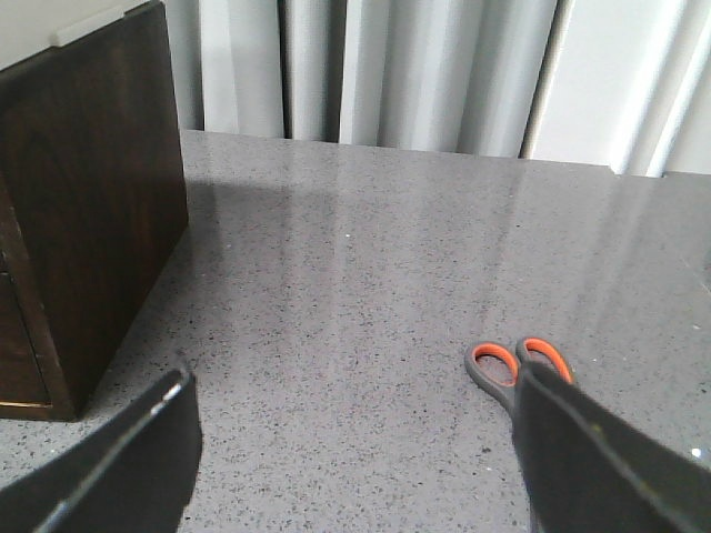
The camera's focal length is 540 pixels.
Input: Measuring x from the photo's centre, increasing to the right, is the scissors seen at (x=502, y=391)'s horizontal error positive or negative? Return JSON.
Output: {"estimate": "positive"}
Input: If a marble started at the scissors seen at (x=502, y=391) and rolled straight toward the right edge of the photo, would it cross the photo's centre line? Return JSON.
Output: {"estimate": "no"}
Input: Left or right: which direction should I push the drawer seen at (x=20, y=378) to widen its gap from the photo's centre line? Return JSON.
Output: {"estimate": "left"}
